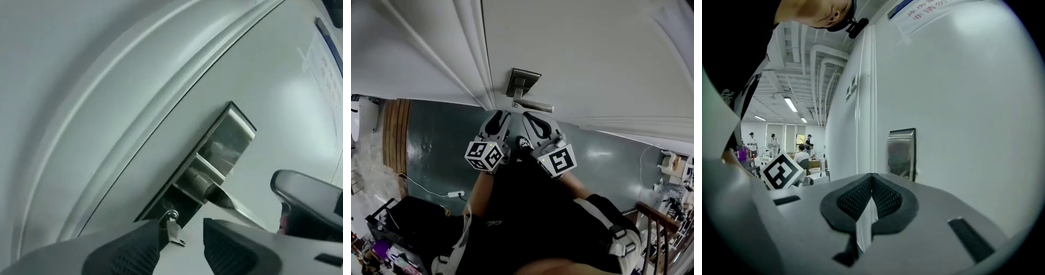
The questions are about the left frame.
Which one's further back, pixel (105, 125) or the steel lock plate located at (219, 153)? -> the steel lock plate located at (219, 153)
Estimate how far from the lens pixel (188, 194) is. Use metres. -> roughly 0.174 metres
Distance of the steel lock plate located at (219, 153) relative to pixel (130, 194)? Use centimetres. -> roughly 14.1 centimetres
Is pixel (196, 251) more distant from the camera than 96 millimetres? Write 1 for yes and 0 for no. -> 1
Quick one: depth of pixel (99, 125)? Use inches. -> roughly 6.0 inches
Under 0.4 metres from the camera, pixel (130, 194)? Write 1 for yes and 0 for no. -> 1
